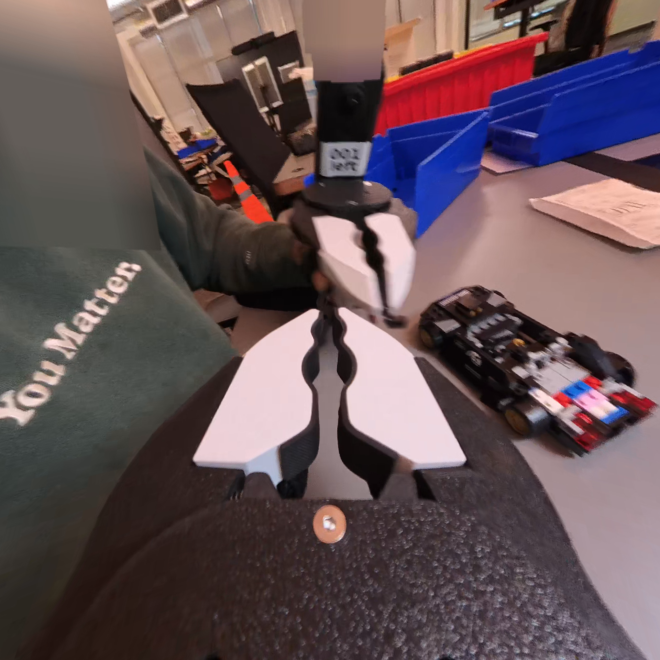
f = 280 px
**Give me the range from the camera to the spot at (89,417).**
16.9 cm.

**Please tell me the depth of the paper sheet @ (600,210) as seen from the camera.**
I'd estimate 34.4 cm.

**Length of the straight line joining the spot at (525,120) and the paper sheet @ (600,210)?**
Around 40.3 cm.

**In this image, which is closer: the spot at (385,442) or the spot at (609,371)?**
The spot at (385,442), it seems.

